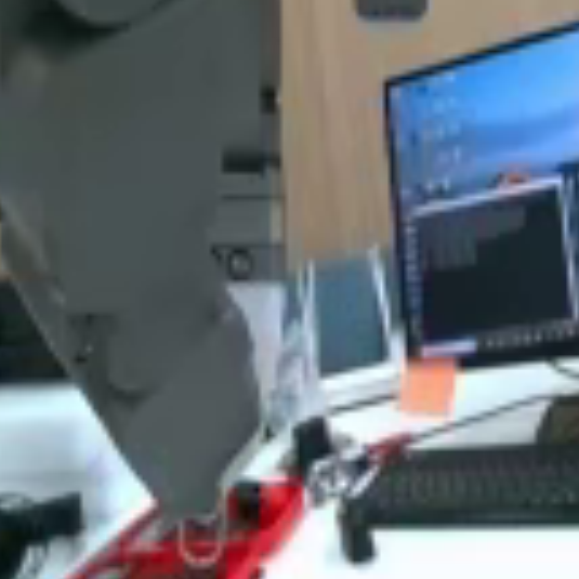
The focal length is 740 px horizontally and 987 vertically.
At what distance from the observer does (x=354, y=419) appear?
4.120 ft

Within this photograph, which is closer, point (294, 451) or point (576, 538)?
point (576, 538)

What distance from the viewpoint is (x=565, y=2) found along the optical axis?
2437 millimetres

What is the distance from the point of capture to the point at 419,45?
2.66 m

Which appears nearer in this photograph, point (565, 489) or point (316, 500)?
point (565, 489)

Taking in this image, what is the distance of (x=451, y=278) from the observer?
3.291ft

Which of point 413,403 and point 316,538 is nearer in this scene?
point 316,538

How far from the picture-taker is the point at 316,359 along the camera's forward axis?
1.29 m

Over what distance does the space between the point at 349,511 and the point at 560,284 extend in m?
0.35

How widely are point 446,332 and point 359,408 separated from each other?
0.34 meters

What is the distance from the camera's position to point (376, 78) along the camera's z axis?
273.9 cm

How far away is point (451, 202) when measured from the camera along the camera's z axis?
1002 mm

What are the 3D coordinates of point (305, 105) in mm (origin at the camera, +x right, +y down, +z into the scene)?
(64, -541, 2862)

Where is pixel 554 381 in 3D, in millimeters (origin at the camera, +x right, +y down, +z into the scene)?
(407, 107, 1125)

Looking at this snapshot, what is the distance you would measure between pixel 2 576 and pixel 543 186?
74.5cm

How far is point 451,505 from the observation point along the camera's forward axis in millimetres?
812

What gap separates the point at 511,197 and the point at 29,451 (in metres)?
0.72
